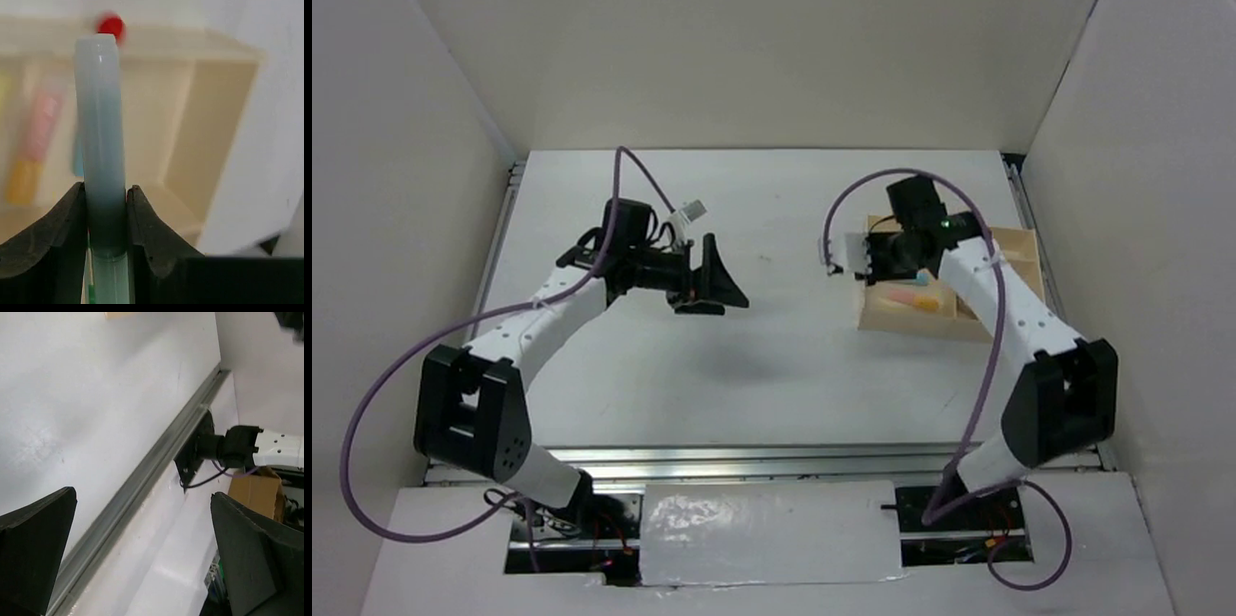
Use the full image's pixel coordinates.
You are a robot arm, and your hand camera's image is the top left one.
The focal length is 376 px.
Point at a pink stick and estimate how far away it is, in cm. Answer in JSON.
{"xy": [35, 146], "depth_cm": 30.2}
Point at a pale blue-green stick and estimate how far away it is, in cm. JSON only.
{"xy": [99, 126], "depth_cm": 11.9}
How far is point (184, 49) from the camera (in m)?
0.28
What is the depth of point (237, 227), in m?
0.53
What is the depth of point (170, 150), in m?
0.38
